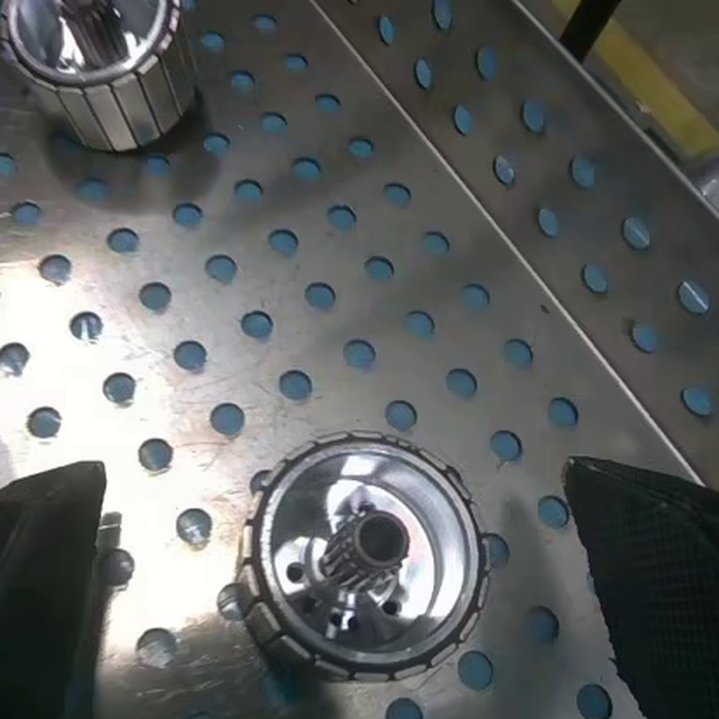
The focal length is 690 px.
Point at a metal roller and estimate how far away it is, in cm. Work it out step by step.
Position in the image: (107, 65)
Edge pixels: (23, 75), (194, 75)
Span in pixels = 194 - 23 = 171 px
Physical span ≈ 3.4 cm
Distance from the camera = focal length * physical span / span in pixels = 690 * 3.4 / 171 = 13.7 cm
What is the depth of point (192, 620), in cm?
10.9
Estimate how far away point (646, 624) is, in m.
0.082
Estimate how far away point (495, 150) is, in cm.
14.0
